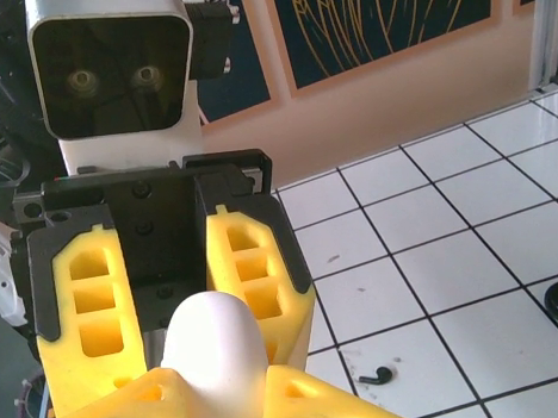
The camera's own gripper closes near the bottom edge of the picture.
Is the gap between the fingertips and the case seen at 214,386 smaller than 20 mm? Yes
